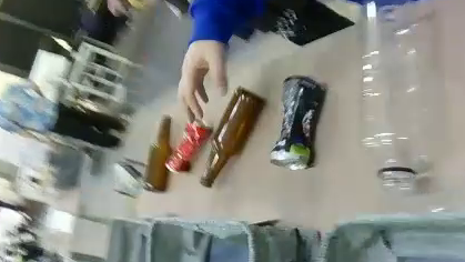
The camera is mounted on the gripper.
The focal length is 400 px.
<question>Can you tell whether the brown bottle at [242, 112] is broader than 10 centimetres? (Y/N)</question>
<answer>N</answer>
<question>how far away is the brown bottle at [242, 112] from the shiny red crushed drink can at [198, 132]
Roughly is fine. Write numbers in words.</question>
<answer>seventeen centimetres</answer>
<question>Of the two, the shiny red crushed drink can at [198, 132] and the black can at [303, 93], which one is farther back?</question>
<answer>the shiny red crushed drink can</answer>
